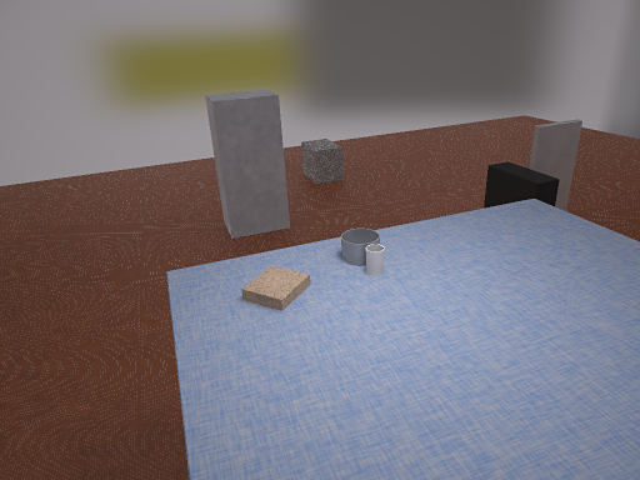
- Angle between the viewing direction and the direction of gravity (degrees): 65 degrees
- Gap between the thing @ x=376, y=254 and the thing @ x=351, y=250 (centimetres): 1.4 cm
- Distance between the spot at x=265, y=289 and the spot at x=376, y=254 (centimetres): 24.7 cm
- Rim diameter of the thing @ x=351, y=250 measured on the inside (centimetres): 8.5 cm
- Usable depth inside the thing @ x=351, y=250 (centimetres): 5.3 cm
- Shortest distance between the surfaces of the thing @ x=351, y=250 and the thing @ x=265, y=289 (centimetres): 12.0 cm
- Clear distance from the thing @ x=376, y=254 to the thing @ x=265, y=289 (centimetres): 13.0 cm
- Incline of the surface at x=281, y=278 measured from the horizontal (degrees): 0 degrees
